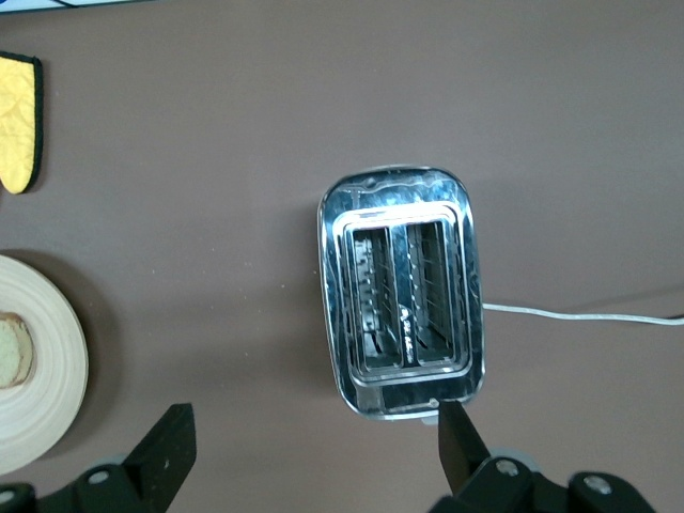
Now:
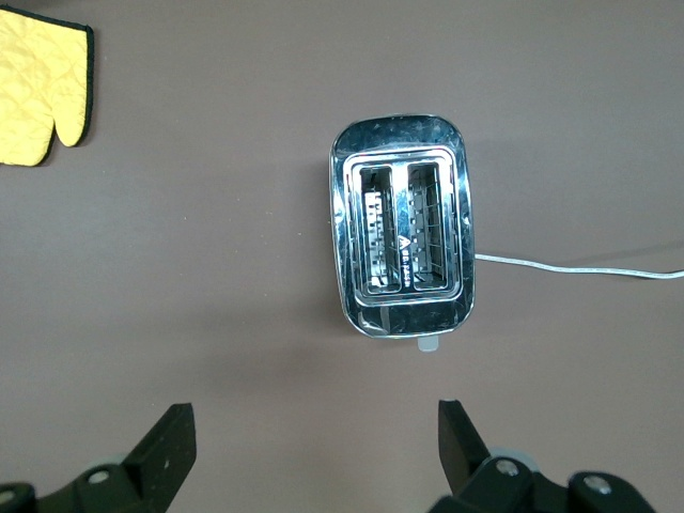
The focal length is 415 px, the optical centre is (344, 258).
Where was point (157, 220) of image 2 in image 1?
[121, 274]
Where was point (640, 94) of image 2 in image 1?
[640, 130]
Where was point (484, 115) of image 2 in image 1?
[480, 154]
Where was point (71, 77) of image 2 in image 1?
[15, 115]
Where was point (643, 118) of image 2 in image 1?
[644, 155]
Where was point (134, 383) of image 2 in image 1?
[97, 458]
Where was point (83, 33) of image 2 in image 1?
[30, 66]
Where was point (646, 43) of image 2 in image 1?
[643, 77]
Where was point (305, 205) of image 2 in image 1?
[288, 254]
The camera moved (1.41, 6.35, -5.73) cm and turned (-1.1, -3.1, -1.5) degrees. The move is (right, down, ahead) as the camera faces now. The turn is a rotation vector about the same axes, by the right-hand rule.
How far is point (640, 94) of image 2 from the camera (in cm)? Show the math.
Match in image 1: (640, 130)
Lens distortion: small
With the camera's turn undone = (640, 130) rotated by (1.1, 3.1, 1.5) degrees = (681, 124)
Shift in x = 681 - 640 = 41 px
Pixels from centre = 681 - 344 = 337 px
Depth = (focal length * move right - pixels from centre * move ahead) / shift = (415 * 1.41 - 337 * (-5.73)) / 41 = (585.15 - (-1931.01)) / 41 = 2516.16 / 41 = 61.4 cm
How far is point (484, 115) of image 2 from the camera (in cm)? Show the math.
Match in image 1: (480, 154)
Lens distortion: small
With the camera's turn undone = (480, 154) rotated by (1.1, 3.1, 1.5) degrees = (509, 147)
Shift in y = 147 - 115 = 32 px
Pixels from centre = 147 - 258 = -111 px
Depth = (focal length * move down - pixels from centre * move ahead) / shift = (415 * 6.35 - (-111) * (-5.73)) / 32 = (2635.25 - 636.03) / 32 = 1999.22 / 32 = 62.5 cm
